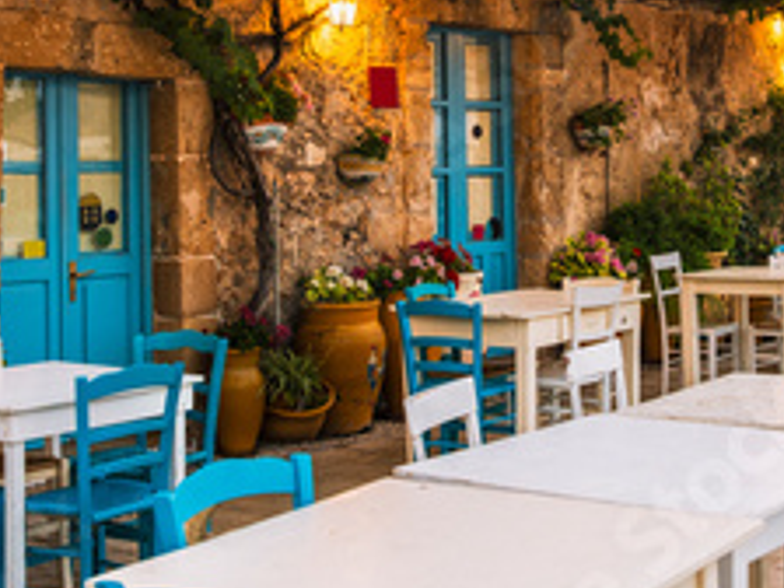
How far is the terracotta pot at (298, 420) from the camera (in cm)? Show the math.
Edge pixels: (263, 421), (332, 406)
Real size ≈ 35.5 cm
Apparent size = √((332 − 263)² + (421 − 406)²) = 71 px
Focal length ≈ 1360 px
Distance = focal length × real size / apparent size = 1360 × 35.5 / 71 = 680.0 cm
